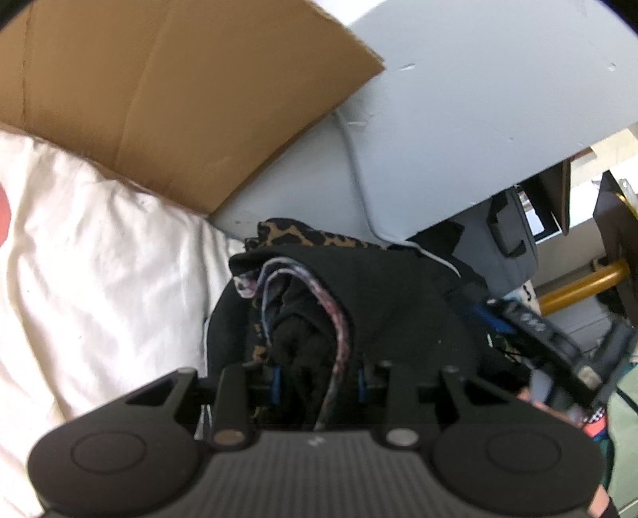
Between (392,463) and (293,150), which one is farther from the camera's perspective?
(293,150)

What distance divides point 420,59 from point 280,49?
97 millimetres

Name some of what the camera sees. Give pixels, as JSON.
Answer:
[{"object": "bunched black garment", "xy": [399, 315]}]

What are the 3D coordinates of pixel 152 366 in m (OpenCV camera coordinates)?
(-0.102, 0.057, 0.161)

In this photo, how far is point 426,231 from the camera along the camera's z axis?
456 millimetres

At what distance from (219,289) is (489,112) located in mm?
255

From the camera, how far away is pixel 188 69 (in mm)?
121

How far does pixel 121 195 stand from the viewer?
0.591ft

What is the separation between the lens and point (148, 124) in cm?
15.8

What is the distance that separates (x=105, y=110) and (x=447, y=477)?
250 millimetres

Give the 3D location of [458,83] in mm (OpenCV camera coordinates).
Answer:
(101, -135, 156)

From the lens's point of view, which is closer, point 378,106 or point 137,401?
point 137,401

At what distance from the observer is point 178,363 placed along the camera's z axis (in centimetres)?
17.4

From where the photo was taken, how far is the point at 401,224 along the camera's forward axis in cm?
30.0

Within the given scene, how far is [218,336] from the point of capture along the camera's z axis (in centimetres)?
18.9

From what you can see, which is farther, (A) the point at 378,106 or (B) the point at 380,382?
(A) the point at 378,106

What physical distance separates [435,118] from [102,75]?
9.23 inches

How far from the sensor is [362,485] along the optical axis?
0.043 metres
